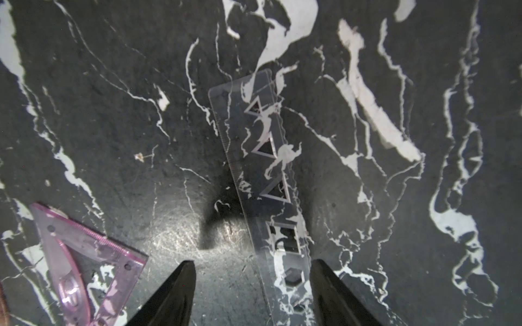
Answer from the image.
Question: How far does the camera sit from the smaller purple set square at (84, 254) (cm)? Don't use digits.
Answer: eleven centimetres

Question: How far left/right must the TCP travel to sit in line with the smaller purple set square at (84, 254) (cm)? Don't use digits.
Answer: left by ten centimetres

